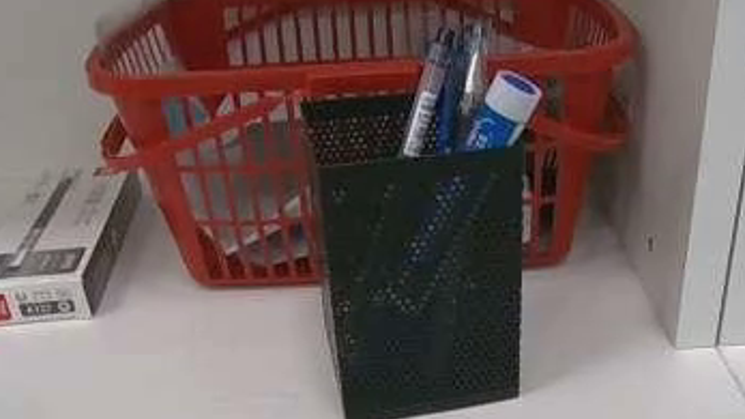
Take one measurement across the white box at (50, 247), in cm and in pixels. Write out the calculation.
Actual size ≈ 6.4 cm
Endpoints: (0, 229), (113, 270)
Apparent size = √((113 − 0)² + (270 − 229)²) = 120 px
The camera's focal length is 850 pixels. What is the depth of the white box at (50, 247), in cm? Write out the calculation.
Distance = focal length × actual size / apparent size = 850 × 6.4 / 120 = 45.3 cm
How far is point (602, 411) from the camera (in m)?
0.335
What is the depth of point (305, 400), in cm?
34.6
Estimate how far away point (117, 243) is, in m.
0.456
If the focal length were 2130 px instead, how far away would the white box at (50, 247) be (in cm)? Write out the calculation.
Distance = focal length × actual size / apparent size = 2130 × 6.4 / 120 = 113.6 cm
